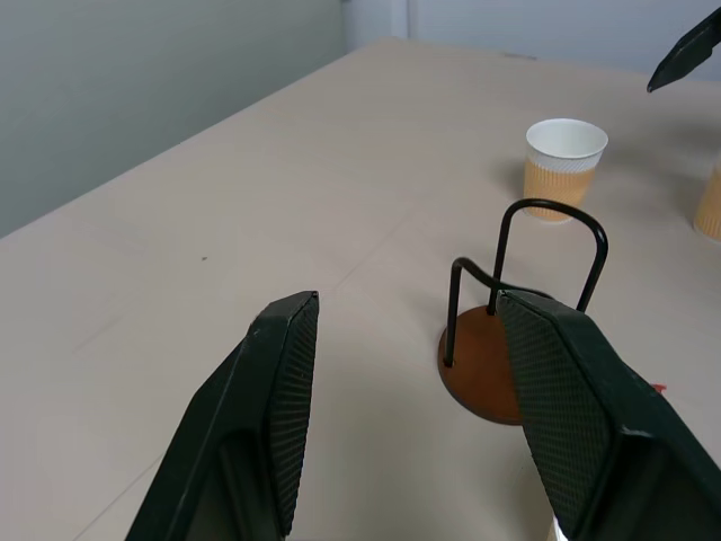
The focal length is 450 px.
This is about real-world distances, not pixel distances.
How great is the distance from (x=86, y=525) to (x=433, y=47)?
876 mm

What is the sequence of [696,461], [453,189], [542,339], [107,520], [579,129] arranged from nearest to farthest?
[696,461], [542,339], [107,520], [579,129], [453,189]

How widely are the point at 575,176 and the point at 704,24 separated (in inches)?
5.32

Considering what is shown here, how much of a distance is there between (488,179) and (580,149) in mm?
107

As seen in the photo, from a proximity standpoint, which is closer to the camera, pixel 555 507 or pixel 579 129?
pixel 555 507

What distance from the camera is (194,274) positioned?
440 mm

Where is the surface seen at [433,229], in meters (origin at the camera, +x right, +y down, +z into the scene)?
(0.073, -0.044, 0.451)

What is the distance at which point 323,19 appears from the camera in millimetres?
946

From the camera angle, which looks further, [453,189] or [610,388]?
[453,189]

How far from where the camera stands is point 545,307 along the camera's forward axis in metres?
0.08

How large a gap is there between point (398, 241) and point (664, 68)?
25.1 centimetres

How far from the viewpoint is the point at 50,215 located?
0.56 meters

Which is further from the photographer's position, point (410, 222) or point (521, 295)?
point (410, 222)

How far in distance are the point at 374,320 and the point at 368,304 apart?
0.73 inches

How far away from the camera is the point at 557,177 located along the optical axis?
1.323ft

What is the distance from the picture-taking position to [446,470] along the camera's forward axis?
279 mm

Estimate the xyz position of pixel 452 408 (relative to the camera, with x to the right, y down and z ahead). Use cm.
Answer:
(6.4, 9.5, 31.0)

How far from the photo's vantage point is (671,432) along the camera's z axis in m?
0.06

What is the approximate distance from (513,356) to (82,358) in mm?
398

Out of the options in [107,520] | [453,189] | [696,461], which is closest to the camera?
[696,461]

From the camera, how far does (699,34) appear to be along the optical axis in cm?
30.9

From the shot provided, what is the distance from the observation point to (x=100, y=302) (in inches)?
16.82

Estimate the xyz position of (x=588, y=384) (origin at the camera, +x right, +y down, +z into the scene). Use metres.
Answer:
(0.033, 0.016, 0.064)
